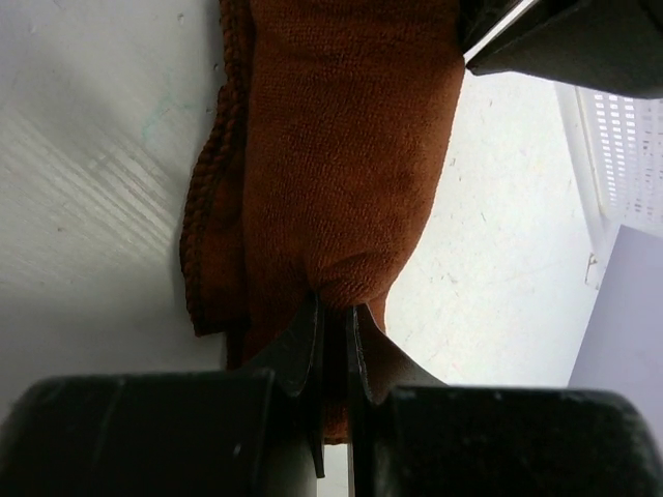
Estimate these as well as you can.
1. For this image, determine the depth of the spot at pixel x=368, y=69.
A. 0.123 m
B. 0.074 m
A
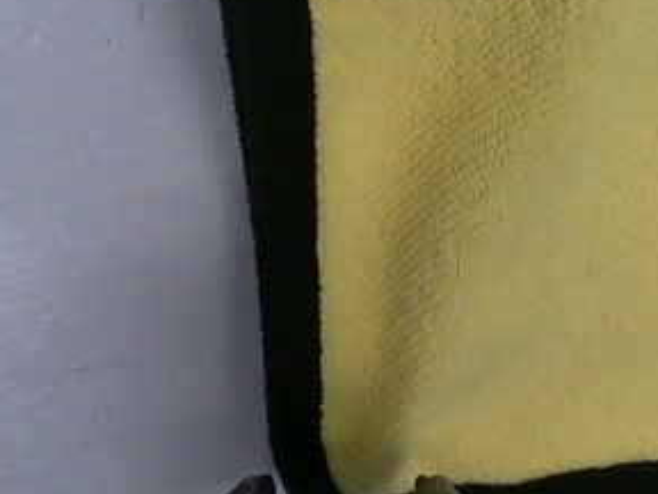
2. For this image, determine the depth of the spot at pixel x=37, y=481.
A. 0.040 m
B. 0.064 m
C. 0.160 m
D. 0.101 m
C
